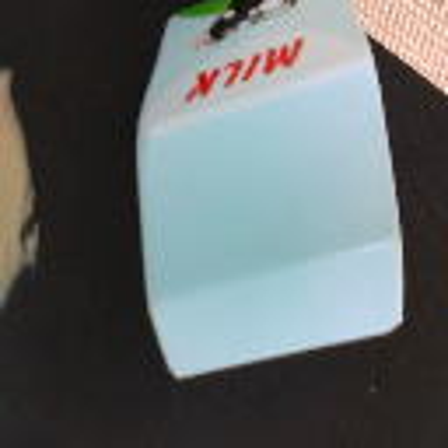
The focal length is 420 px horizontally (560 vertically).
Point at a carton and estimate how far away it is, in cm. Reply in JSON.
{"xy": [264, 201], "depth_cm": 7.9}
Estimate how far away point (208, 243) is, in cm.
8.2
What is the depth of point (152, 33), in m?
0.127
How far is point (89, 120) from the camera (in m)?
0.137
